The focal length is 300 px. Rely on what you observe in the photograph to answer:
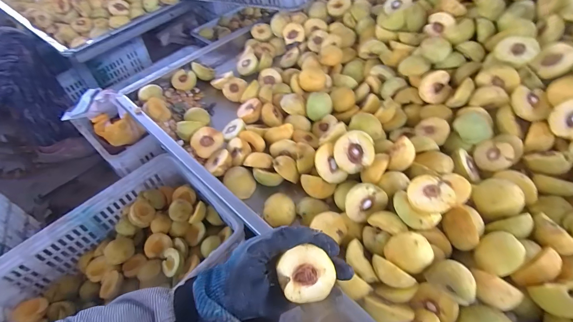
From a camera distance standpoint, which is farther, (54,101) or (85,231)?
(54,101)

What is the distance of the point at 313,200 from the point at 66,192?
40.07 inches

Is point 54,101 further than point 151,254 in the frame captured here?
Yes

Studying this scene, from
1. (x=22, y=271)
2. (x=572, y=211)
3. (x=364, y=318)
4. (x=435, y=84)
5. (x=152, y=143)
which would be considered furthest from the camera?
(x=152, y=143)

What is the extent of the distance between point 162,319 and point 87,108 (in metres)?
0.926

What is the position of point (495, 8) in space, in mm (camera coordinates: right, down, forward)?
(403, -295, 585)

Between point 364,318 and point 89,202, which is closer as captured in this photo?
point 364,318

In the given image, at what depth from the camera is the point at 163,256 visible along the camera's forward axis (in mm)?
709

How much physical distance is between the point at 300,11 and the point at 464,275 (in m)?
0.734

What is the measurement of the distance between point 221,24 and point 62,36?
1.914ft

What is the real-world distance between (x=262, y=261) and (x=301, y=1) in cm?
75.1

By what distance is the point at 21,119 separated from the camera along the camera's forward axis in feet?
4.533

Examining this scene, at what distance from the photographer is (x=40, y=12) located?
1.047 metres

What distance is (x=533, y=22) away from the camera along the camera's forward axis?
1.832ft

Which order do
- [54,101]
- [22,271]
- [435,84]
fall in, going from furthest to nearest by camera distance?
[54,101], [22,271], [435,84]

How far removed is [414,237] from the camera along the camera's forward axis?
0.393 meters

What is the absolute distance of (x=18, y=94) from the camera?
98.7 cm

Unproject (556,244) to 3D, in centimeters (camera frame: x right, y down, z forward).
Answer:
(34.1, 10.6, 38.4)

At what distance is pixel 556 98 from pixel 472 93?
11.9 centimetres

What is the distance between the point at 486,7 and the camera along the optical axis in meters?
0.591

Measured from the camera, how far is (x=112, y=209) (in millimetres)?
781

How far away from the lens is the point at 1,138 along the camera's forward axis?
1.342 m

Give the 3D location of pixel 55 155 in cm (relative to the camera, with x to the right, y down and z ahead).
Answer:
(-92.4, -2.1, 120.9)
